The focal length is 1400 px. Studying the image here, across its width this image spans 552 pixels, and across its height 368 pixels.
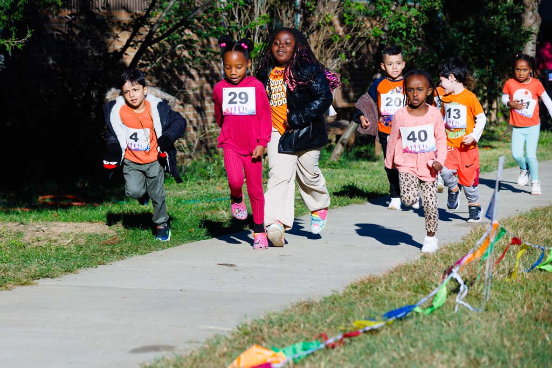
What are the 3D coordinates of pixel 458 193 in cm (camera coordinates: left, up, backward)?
(-203, -11, -1559)

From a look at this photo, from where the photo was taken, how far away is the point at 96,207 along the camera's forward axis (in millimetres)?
17484

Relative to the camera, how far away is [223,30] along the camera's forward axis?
22736 millimetres

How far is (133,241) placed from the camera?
1375 cm

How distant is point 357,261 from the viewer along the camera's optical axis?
11.7m

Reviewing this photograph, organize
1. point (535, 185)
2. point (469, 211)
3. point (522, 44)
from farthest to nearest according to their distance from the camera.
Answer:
point (522, 44) > point (535, 185) > point (469, 211)

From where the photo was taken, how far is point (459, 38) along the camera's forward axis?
2941 centimetres

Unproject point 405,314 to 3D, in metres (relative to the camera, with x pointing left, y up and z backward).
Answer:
(-0.75, -0.75, -8.11)

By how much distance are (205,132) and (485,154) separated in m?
6.00

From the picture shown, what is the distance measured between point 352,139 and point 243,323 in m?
18.5

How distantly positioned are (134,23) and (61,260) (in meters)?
9.00

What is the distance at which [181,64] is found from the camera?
80.6 feet

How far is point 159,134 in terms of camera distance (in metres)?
13.3

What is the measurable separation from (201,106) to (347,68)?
7250mm

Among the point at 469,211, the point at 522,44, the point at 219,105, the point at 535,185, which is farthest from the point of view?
the point at 522,44

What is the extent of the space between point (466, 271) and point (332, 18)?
14.3m

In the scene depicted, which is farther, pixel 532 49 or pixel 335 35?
pixel 532 49

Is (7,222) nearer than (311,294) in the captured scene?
No

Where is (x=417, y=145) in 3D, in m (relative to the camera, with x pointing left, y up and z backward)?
(-1.19, 0.33, -11.84)

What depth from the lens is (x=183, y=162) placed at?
24.8 m

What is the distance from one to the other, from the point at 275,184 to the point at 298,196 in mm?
5862

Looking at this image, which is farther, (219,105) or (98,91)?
(98,91)

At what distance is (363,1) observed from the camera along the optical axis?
29.9m
